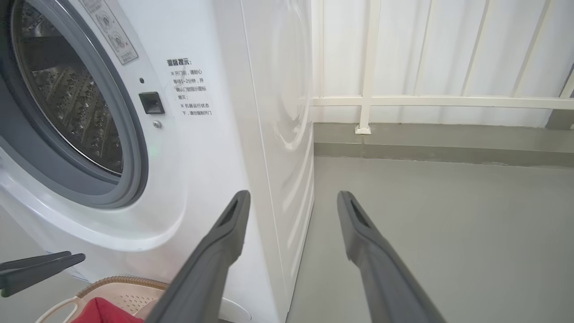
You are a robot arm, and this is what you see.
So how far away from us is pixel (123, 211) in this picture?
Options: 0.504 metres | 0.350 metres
0.350 metres
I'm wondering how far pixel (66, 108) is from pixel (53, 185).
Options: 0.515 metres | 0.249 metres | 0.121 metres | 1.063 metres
0.249 metres
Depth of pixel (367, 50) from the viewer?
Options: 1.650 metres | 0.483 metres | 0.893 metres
0.893 metres
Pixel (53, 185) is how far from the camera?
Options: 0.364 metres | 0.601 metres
0.364 metres
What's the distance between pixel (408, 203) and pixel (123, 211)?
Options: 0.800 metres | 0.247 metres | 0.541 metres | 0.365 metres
0.800 metres
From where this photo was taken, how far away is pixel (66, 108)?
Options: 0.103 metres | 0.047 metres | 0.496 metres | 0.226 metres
0.496 metres
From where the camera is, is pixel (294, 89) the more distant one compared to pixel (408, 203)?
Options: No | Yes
No
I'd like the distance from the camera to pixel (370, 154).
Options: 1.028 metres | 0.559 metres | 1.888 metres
1.028 metres
